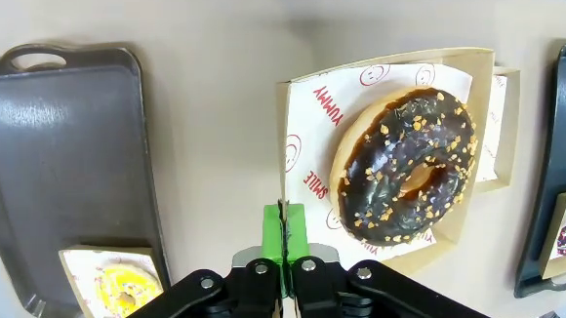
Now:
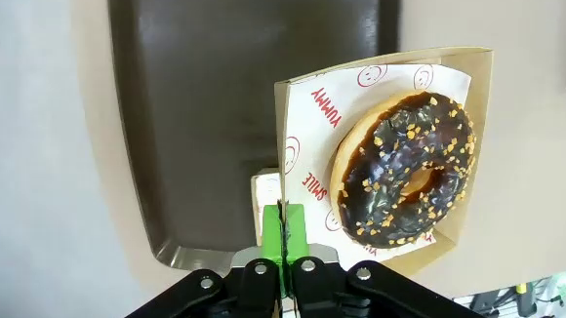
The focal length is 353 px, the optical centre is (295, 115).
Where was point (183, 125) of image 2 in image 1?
[22, 205]
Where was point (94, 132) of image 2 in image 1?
out of view
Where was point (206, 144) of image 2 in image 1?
[39, 222]
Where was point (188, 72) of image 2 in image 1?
[18, 164]
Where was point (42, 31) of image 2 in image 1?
out of view
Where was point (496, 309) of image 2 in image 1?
out of view
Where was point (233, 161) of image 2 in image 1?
[59, 237]
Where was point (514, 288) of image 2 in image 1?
out of view
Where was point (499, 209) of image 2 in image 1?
hidden
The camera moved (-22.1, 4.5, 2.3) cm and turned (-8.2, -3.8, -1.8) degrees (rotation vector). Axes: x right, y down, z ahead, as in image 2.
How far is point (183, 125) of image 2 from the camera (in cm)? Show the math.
In image 1: (22, 205)
Lens distortion: too large to triangulate
Depth ≈ 37.6 cm
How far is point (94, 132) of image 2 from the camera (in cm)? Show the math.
In image 1: out of view, so can't triangulate
Depth ≈ 38.2 cm
